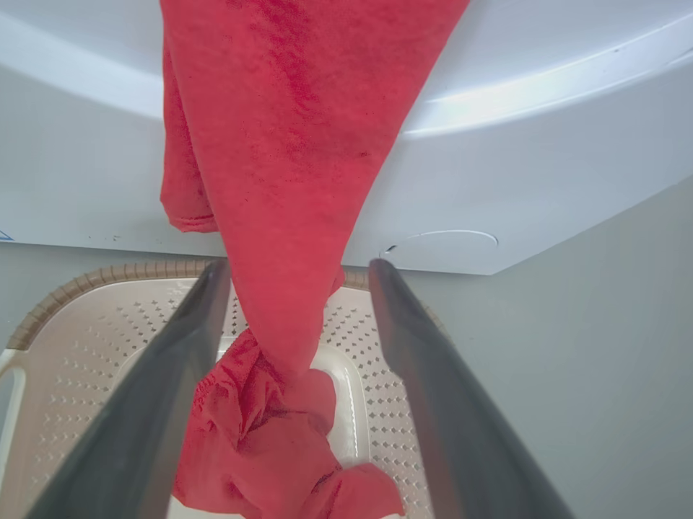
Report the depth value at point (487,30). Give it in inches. ~6.9 inches
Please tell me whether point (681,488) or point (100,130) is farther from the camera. Point (681,488)
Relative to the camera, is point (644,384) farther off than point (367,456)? Yep
